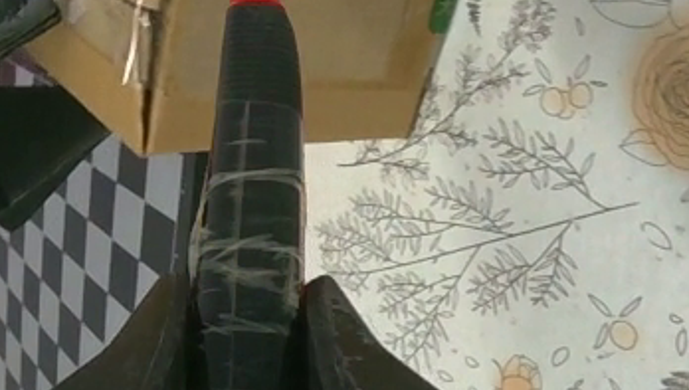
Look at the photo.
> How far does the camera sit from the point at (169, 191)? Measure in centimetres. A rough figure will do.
45 centimetres
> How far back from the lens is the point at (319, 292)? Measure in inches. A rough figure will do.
5 inches
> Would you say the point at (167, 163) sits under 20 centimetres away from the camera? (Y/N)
N
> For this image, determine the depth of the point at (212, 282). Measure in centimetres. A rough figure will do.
13 centimetres
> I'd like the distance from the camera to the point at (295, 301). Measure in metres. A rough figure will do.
0.13 metres
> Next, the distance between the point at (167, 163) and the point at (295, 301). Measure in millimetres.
335 millimetres
